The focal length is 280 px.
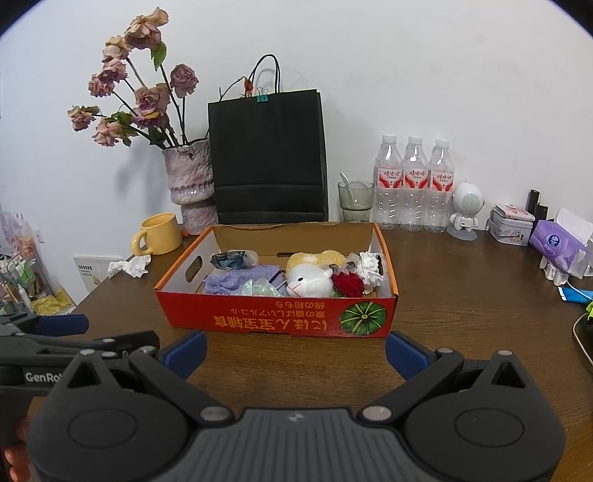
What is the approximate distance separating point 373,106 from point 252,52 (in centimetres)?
32.1

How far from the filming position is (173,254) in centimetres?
60.9

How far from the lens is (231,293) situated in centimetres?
40.1

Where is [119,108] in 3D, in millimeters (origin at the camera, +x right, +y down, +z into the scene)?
(-557, -497, 626)

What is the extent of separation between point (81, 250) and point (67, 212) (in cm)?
19.9

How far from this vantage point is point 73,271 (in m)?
1.112

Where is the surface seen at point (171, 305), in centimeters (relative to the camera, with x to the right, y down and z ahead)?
(-18.0, 5.5, 36.2)

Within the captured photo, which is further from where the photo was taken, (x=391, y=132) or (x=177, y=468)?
(x=391, y=132)

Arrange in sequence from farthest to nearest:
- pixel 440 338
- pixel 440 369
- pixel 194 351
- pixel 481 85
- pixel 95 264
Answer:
pixel 95 264
pixel 481 85
pixel 440 338
pixel 194 351
pixel 440 369

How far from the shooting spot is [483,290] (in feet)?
1.343

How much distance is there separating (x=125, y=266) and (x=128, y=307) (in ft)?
0.489

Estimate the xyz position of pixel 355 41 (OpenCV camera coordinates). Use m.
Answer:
(0.132, -0.507, 0.455)

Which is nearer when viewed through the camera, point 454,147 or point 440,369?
point 440,369

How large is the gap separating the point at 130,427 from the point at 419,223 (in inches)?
26.50

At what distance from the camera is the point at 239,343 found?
35.8 cm

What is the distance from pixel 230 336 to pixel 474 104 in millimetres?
706

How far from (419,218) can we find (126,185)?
90.5 cm

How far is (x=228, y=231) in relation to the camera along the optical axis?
0.543 m

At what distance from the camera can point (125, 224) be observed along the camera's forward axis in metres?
0.866

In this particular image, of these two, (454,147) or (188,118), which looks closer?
(454,147)

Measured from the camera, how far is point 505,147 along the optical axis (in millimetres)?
491

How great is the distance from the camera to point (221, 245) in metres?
0.562

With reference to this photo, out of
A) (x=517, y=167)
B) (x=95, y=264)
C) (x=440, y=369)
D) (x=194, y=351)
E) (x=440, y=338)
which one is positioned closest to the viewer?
(x=440, y=369)
